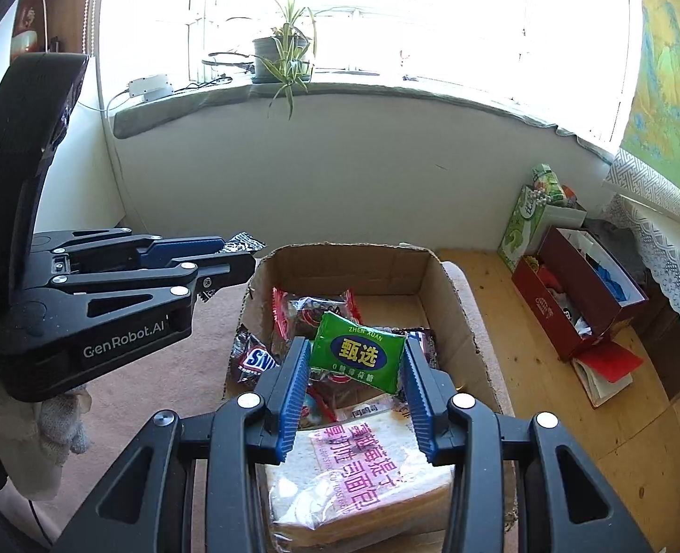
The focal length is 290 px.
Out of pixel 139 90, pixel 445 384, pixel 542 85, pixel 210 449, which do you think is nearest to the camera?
pixel 210 449

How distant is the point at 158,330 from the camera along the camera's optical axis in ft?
0.276

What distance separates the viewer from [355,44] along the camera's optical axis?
982 mm

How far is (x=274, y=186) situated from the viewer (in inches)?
26.71

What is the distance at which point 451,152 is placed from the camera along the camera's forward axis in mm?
627

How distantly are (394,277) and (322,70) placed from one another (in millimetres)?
1217

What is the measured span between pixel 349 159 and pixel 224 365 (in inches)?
21.63

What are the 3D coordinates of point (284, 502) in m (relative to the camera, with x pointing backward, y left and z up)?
(-0.113, 0.030, -0.115)

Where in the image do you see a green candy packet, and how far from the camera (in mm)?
(357, 359), 112 mm

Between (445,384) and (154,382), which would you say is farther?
(154,382)

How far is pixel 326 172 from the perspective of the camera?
26.05 inches

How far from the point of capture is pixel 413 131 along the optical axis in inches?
23.43

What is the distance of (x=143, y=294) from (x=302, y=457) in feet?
0.415

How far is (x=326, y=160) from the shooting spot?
0.642 metres

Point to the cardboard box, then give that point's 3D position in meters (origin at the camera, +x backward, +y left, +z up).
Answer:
(443, 314), at (-0.251, -0.094, -0.035)

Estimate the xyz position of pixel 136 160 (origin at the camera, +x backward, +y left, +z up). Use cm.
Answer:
(-59.4, 55.8, 30.9)

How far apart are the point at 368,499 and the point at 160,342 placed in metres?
0.116

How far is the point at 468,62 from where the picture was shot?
101.2 centimetres

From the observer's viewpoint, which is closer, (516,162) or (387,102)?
(387,102)
